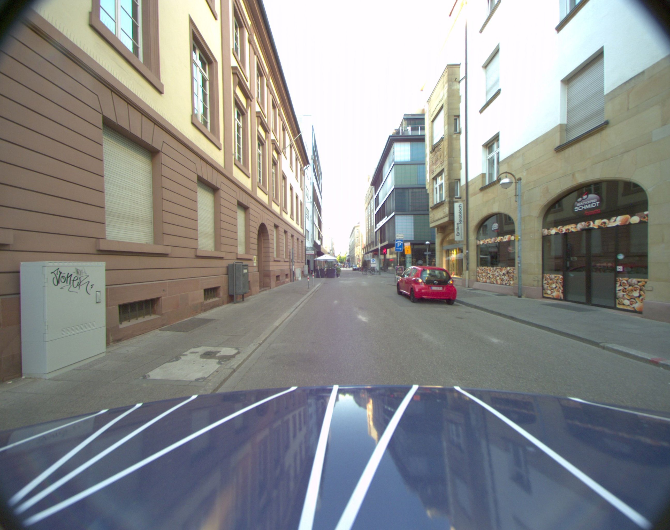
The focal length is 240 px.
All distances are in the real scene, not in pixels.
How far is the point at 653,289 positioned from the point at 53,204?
1157 centimetres

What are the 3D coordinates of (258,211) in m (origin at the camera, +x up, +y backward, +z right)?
(2.89, -12.05, -3.99)

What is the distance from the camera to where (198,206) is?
7.30 metres

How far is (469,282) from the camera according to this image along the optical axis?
1296cm

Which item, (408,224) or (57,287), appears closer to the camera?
(57,287)

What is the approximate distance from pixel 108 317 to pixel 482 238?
1478 cm

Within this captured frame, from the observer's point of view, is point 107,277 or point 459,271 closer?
point 107,277

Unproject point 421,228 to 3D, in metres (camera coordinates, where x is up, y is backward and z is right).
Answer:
(4.86, -28.97, 10.51)

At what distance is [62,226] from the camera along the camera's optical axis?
3512mm

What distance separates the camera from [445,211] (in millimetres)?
14207

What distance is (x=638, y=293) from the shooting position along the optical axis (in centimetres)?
575

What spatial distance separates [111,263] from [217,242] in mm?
3879

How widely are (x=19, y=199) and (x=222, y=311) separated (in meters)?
5.32

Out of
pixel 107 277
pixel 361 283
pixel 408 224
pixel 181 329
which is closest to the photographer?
pixel 107 277

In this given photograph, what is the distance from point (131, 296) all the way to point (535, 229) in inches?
478

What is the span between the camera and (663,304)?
17.1ft

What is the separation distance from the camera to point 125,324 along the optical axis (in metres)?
4.63

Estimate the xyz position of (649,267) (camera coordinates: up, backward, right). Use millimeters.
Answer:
(1, -5439, 7234)

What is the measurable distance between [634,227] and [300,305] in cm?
991

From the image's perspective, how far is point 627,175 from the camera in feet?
19.1

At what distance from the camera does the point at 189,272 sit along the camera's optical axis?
21.1 ft

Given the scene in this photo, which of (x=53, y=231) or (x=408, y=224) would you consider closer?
(x=53, y=231)

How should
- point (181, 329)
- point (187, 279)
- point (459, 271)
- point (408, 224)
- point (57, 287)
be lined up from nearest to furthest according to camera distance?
point (57, 287) < point (181, 329) < point (187, 279) < point (459, 271) < point (408, 224)
